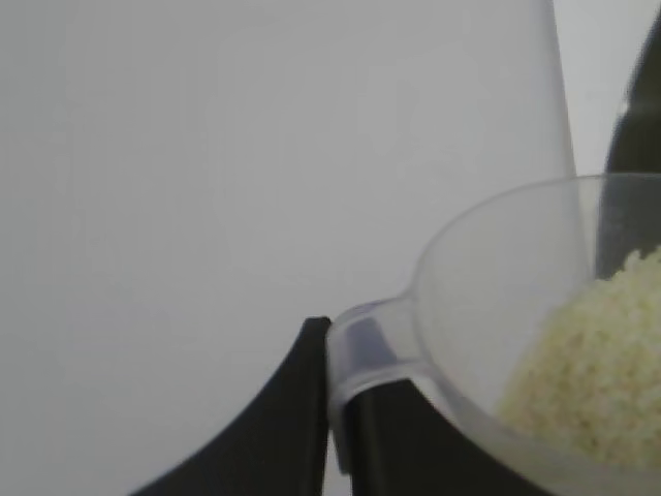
Need depth of pixel [286, 26] from the camera. (Unit: cm) Use a full sentence. Relative to the camera, pixel [286, 26] sits at a depth of 44.2 cm.
Tell me if pixel [561, 86] is beyond 100 cm from the camera. no
Can you tell how far pixel [413, 87] is from the camera (cm)? Use a full sentence. The depth of pixel [413, 87] is 44.7 cm.
What depth would a depth sensor at the camera report for pixel [185, 280] (cm)? Use a full sentence. Looking through the camera, pixel [185, 280] is about 43.2 cm away.
What's the distance to pixel [71, 187] from the camera position (cm)? Use a full sentence. In camera coordinates, pixel [71, 187] has a depth of 42.7 cm.
In this image, is pixel [138, 147] over 30 cm away from the camera? yes
I'd like to know the distance between pixel [71, 187] and pixel [12, 274]. (Unit: cm) Use a full sentence. In the real scene, pixel [71, 187] and pixel [12, 274] are separated by 8.2 cm, point to point.
Estimate the camera's range to pixel [12, 274]. (Unit: cm) Use a full sentence. The distance between the camera and pixel [12, 274] comes out to 42.3 cm.
